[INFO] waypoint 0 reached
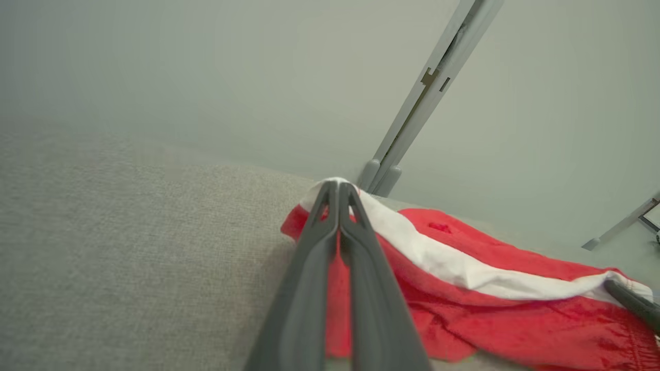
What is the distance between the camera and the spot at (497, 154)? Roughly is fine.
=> 72 cm
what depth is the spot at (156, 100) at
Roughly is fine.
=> 55 cm
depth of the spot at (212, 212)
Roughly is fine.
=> 20 cm
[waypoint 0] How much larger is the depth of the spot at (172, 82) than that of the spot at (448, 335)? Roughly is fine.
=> 33 cm
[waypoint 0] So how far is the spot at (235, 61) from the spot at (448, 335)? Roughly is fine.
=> 57 cm
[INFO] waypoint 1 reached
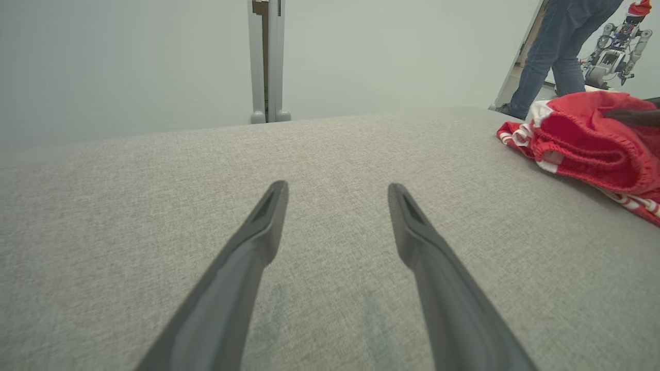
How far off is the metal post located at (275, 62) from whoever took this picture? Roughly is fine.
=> 63 cm
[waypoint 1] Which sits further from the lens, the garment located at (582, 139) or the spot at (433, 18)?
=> The spot at (433, 18)
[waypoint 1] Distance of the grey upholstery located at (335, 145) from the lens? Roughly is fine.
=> 27 cm
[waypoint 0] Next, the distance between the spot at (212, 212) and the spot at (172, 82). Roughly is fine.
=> 46 cm
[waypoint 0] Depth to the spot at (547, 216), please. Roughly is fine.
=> 90 cm
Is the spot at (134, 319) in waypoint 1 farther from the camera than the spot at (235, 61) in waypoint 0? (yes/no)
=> No
